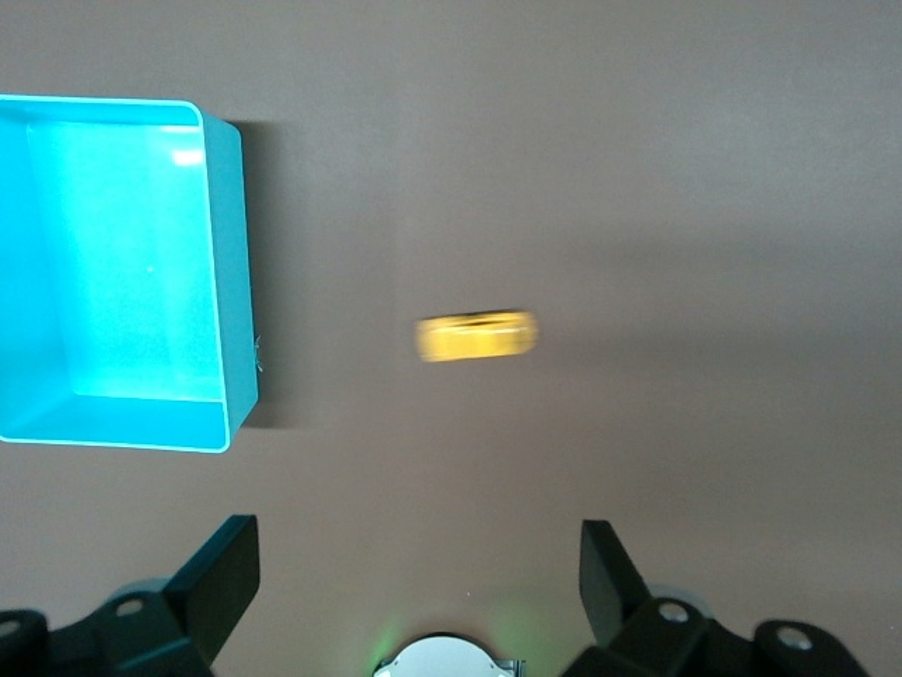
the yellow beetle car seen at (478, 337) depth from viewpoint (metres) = 0.601
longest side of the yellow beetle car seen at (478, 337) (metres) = 0.135
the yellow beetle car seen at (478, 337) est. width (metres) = 0.052
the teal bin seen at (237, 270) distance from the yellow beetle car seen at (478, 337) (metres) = 0.261
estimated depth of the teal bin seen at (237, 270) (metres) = 0.555
